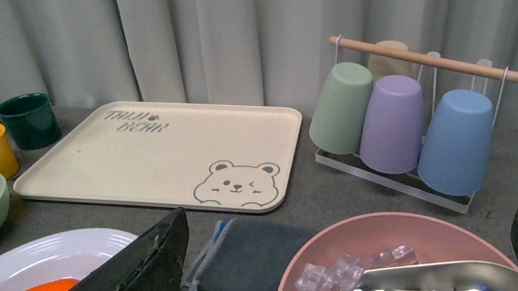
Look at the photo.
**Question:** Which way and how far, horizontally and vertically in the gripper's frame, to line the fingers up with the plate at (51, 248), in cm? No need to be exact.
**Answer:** 29 cm left and 26 cm down

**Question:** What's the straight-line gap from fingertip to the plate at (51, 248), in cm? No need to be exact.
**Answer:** ~45 cm

